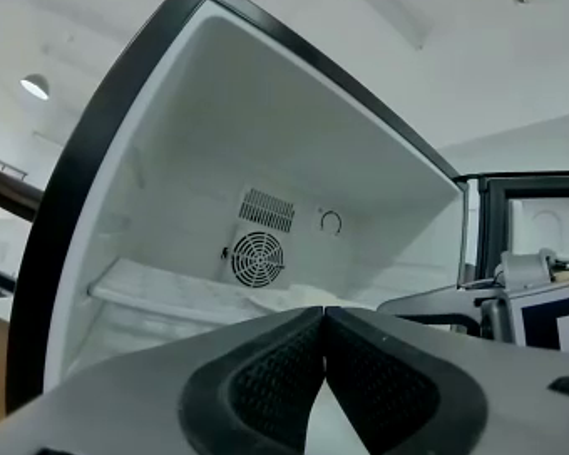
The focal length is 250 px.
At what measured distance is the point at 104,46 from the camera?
2741mm

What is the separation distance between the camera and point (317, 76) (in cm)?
19.3

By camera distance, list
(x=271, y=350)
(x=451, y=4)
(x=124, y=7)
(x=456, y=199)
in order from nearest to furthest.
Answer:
(x=271, y=350) → (x=456, y=199) → (x=451, y=4) → (x=124, y=7)

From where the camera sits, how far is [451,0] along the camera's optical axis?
76.10 inches

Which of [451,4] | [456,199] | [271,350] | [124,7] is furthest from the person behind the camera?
[124,7]

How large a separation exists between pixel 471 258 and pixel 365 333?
318 mm

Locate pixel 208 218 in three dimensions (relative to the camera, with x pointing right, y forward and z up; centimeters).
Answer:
(-10.5, 34.9, 1.1)

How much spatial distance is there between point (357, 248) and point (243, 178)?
25.2 cm

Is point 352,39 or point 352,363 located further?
point 352,39

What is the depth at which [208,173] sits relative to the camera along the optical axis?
345 mm

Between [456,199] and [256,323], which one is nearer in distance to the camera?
[256,323]

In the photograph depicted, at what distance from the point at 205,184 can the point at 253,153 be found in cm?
8.1

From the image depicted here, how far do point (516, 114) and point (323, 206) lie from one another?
2.74 m

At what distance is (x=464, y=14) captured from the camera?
201.5 centimetres

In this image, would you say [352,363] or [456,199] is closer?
[352,363]

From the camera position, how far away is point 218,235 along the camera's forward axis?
1.167 feet

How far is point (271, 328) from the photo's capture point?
0.298 feet

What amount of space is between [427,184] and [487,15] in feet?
12.43

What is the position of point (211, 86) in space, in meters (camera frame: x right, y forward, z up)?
(-0.074, 0.221, 0.134)

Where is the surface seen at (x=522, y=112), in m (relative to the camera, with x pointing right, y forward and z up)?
(2.308, 1.640, 1.057)

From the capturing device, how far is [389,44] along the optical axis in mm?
2916

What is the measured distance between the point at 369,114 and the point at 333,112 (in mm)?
36

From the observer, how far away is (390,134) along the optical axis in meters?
0.24
